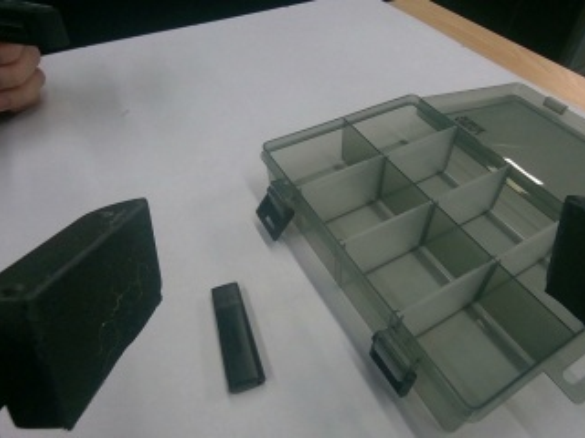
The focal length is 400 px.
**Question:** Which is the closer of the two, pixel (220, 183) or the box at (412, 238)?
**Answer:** box at (412, 238)

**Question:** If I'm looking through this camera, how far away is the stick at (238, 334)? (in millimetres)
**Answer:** 211

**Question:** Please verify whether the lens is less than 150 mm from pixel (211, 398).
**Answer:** no

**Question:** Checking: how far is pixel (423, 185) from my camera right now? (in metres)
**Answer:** 0.288

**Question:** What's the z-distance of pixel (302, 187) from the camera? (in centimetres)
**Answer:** 23.5

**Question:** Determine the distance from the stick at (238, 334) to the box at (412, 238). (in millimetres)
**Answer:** 116

